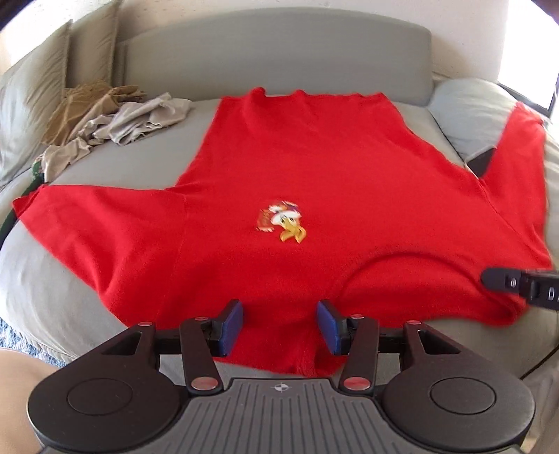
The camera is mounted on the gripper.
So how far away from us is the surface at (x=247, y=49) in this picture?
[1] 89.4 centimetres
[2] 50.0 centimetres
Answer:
[2] 50.0 centimetres
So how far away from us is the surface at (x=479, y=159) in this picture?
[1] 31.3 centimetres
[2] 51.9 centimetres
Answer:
[1] 31.3 centimetres
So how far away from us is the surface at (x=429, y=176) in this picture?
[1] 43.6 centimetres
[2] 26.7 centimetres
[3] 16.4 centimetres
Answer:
[2] 26.7 centimetres
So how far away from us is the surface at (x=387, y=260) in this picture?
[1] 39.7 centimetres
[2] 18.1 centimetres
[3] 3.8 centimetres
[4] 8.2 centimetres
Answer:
[2] 18.1 centimetres
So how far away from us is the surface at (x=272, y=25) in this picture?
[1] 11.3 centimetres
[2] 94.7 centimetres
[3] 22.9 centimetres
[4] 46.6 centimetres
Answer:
[4] 46.6 centimetres
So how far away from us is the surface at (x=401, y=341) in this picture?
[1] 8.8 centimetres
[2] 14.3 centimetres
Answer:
[1] 8.8 centimetres
